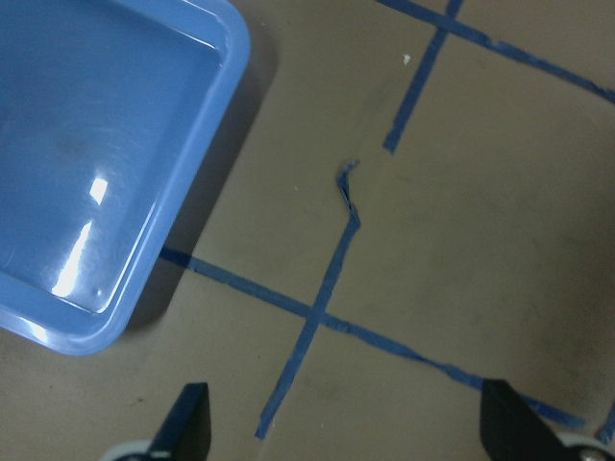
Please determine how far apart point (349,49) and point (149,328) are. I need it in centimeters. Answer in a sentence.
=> The distance separating point (349,49) and point (149,328) is roughly 26 cm.
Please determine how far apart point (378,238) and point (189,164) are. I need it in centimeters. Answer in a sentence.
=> The distance separating point (378,238) and point (189,164) is roughly 14 cm.
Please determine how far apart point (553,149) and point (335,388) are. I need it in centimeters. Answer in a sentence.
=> The distance separating point (553,149) and point (335,388) is roughly 24 cm.
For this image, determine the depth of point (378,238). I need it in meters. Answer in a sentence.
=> Looking through the camera, point (378,238) is about 0.33 m away.
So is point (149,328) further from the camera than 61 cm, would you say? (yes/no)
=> No
